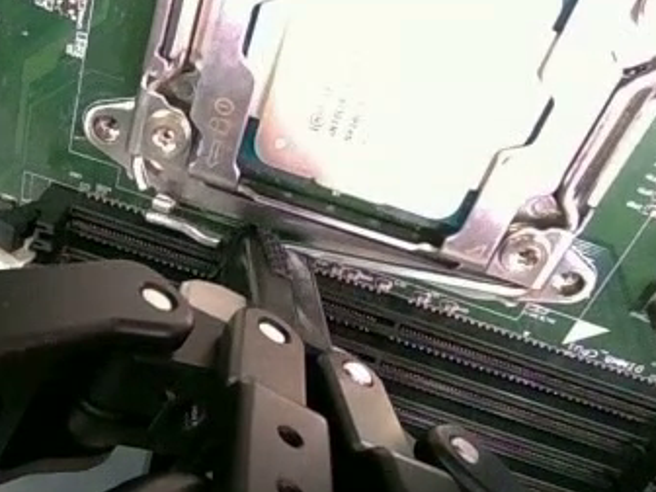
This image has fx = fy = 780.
[request] What's the range from the camera to point [192, 375]?
[reply] 108 mm
[request] What's the range from the camera to point [289, 278]?
[reply] 140 mm
[request] What's the range from the camera to point [571, 418]?
[reply] 172 mm
[request] What's the range from the camera to point [133, 182]?
[reply] 154 mm
[request] What's the range from the camera to point [655, 143]?
[reply] 145 mm
[request] What's the range from the camera to point [500, 67]?
[reply] 133 mm
[request] Tell me the distance from the viewpoint to point [518, 61].
[reply] 132 mm
[request] what is distance between point [518, 61] and point [655, 143]
[reply] 31 mm
